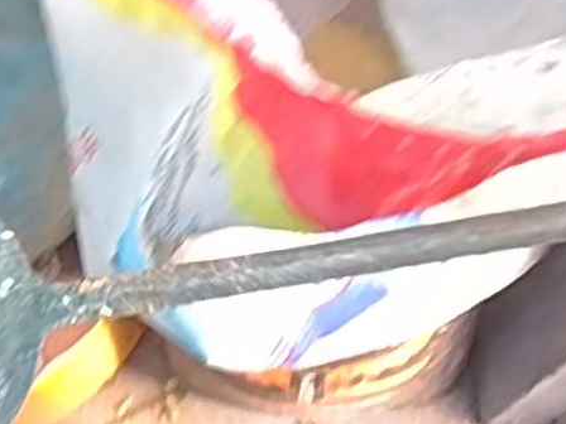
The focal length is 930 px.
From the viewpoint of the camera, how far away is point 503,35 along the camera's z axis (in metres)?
0.66

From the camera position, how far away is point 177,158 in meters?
0.43

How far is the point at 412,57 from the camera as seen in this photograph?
0.71m

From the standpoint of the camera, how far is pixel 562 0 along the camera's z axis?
2.050 ft

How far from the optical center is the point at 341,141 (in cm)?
30.9

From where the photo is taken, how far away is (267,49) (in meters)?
0.31

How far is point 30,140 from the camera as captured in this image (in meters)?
0.82

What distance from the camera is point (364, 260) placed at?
0.961 ft

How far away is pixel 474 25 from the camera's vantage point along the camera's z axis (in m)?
0.66

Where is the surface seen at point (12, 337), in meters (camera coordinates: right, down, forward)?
(-0.091, 0.042, 0.303)
